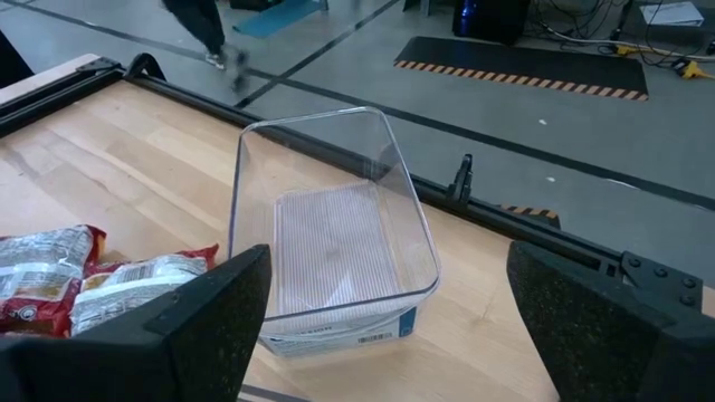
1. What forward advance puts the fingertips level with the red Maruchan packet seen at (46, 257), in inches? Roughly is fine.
About 9 in.
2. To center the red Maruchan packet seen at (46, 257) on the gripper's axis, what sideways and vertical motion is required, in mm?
Left by 321 mm / down by 123 mm.
